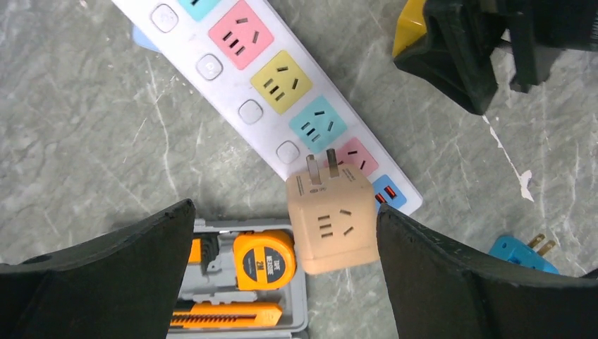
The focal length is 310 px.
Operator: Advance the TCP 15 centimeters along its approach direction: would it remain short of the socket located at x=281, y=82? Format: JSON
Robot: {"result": false}
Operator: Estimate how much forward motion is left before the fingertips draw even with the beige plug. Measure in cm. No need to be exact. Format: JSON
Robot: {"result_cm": 2}
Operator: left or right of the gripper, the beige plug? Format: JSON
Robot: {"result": "right"}
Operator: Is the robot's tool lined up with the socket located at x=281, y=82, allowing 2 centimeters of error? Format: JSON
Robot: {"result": true}
